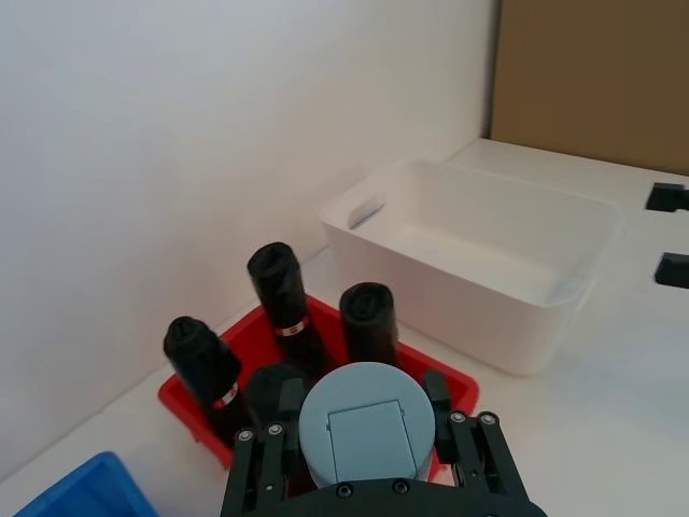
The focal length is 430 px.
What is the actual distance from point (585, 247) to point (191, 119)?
1.496 ft

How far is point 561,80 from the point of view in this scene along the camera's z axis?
28.15 inches

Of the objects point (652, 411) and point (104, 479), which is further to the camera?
point (652, 411)

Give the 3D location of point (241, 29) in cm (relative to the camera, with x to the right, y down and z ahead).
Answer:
(-11.0, -23.4, 44.1)

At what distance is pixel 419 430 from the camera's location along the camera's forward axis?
14.6 centimetres

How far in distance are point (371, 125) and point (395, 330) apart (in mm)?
402

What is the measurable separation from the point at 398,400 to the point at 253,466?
0.055 m

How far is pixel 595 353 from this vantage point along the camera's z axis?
0.434 meters

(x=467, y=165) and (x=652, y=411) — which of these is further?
(x=467, y=165)

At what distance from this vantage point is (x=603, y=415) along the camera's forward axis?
0.382 m

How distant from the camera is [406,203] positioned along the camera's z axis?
2.059ft

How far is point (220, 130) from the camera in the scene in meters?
0.458

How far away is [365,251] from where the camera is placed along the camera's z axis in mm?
465

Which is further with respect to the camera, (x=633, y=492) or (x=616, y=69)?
(x=616, y=69)

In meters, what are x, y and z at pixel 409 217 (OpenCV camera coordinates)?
(0.094, -0.054, 0.640)

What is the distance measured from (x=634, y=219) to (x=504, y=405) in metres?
0.379

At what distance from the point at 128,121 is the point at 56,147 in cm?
6.4

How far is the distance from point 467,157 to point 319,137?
36.9cm

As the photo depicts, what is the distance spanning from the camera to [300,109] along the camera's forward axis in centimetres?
52.9

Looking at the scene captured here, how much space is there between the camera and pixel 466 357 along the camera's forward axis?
1.480 feet

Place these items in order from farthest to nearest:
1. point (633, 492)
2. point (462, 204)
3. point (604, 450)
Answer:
point (462, 204) > point (604, 450) > point (633, 492)

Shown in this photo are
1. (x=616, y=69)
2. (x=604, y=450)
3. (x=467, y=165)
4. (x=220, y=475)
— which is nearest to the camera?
(x=604, y=450)

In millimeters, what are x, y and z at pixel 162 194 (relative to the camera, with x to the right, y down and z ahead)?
(-189, -60, 431)
